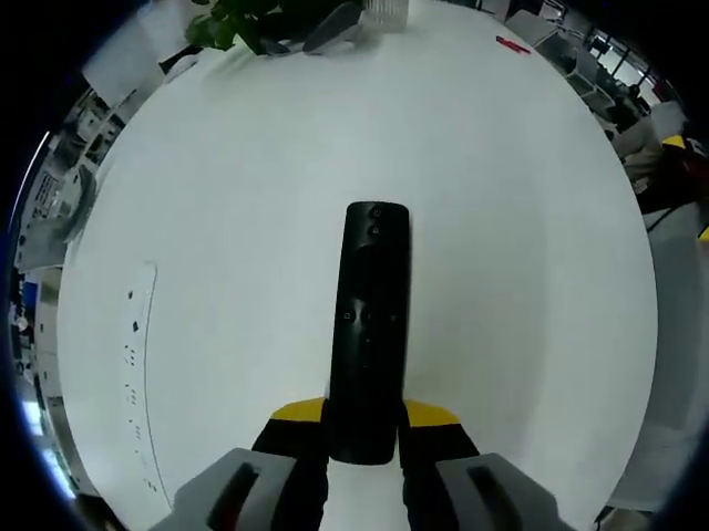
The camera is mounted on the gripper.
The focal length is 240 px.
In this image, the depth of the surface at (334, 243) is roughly 0.15 m.
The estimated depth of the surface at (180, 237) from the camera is 0.16 m.
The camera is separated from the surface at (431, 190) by 0.15 m.
